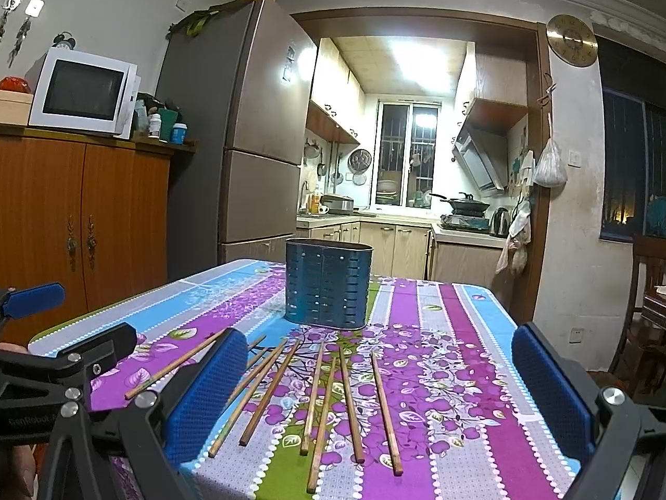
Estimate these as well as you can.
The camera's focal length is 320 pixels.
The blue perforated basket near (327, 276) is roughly 14 centimetres across.
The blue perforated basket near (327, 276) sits 52 centimetres from the camera.
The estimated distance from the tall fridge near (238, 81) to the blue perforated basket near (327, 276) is 96 centimetres.
